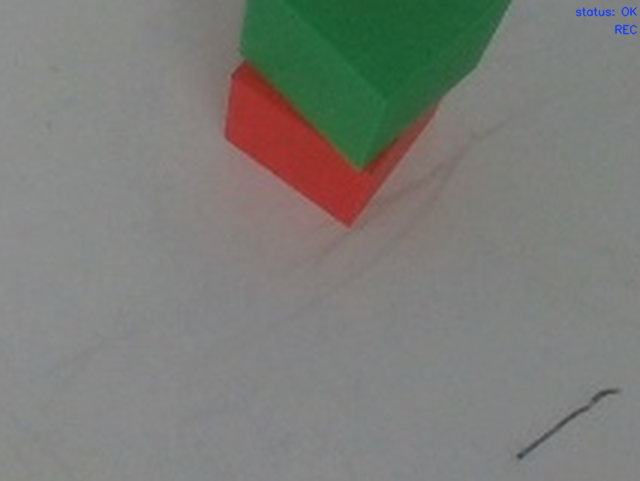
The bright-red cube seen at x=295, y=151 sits 40.6 centimetres from the camera.
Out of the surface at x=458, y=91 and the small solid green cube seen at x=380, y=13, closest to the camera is the small solid green cube seen at x=380, y=13.
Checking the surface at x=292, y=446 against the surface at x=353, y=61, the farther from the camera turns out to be the surface at x=292, y=446.
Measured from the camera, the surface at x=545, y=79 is 46.2 centimetres away.
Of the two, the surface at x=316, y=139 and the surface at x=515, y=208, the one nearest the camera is the surface at x=316, y=139.
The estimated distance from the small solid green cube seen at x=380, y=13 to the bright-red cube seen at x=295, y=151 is 7.8 centimetres.
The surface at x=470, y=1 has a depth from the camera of 34.1 centimetres.
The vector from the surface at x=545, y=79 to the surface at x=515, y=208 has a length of 5.0 centimetres.
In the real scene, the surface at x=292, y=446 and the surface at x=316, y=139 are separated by 9.3 centimetres, point to point.
